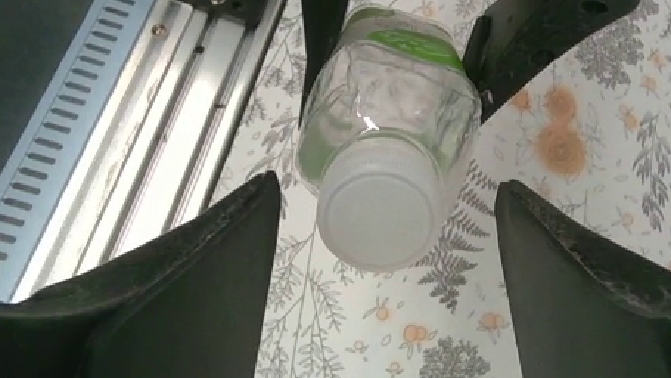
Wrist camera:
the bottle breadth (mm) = 56
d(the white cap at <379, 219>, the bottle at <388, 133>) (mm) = 28
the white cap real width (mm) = 31
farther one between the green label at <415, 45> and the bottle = green label
